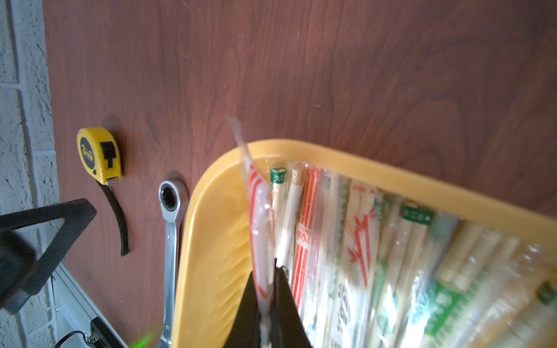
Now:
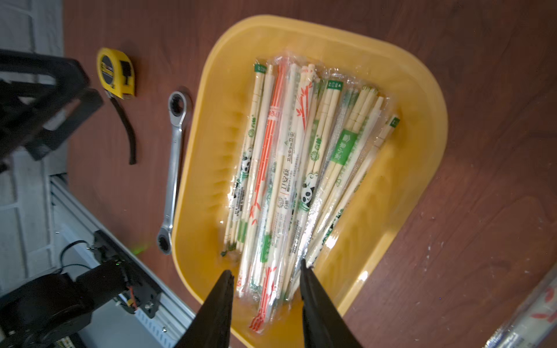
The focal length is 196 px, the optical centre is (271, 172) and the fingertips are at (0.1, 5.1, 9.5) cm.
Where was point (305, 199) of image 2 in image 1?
out of view
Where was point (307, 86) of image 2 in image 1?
[367, 215]
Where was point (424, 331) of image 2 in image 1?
out of view
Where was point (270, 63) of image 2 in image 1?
[294, 167]
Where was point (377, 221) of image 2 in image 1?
out of view
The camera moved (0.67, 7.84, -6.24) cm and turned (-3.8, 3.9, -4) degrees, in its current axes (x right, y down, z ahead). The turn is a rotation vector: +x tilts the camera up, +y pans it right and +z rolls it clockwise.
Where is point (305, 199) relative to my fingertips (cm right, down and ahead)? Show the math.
Match in image 1: out of view, so can't triangulate
Estimated depth ≈ 17.7 cm
Right of the camera ≈ 3.0 cm
Down from the camera ≈ 2.3 cm
From the fingertips = (right, down, depth) - fingertips = (3.0, 2.3, 17.7) - (0.1, 5.1, 9.5) = (2.9, -2.8, 8.2) cm
Between the fingers? no
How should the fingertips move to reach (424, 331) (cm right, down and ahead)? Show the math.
Match in image 1: out of view, so can't triangulate
Estimated depth ≈ 17.2 cm
Right of the camera ≈ 13.5 cm
Down from the camera ≈ 13.1 cm
From the fingertips = (right, down, depth) - fingertips = (13.5, 13.1, 17.2) - (0.1, 5.1, 9.5) = (13.4, 8.0, 7.7) cm
Between the fingers? no
